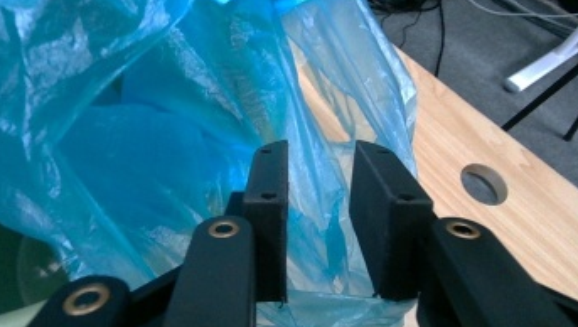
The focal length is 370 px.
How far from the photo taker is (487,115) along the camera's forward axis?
1.321 metres

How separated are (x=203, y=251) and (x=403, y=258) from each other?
0.139 feet

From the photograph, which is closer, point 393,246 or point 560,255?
point 393,246

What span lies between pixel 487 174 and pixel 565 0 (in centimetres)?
188.2

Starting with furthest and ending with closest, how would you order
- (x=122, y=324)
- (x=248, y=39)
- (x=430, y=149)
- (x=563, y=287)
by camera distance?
(x=430, y=149) > (x=563, y=287) > (x=248, y=39) > (x=122, y=324)

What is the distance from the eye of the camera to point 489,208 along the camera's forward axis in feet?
1.208

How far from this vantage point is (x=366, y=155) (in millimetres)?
95

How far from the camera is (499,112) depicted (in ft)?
4.386

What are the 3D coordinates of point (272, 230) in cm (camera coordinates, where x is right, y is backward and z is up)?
(-0.3, -7.5, -1.3)

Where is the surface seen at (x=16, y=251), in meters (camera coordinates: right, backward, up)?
(-0.217, -0.287, -0.070)

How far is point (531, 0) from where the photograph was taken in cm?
178.1

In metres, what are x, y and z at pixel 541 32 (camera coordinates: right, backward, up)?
(1.155, -1.664, 0.598)

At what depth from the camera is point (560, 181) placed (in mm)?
399

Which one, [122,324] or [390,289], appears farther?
[390,289]

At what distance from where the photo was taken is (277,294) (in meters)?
0.079

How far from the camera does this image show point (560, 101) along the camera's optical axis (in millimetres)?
1412

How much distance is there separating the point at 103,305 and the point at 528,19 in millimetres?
2133

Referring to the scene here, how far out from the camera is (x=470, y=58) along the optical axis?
1.496 m

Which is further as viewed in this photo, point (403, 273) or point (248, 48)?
point (248, 48)

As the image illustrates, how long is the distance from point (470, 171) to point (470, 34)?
57.30 inches

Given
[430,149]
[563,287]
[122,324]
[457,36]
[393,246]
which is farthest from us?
[457,36]

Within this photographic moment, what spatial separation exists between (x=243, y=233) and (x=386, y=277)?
34 mm

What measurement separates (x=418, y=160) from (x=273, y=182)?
0.340m
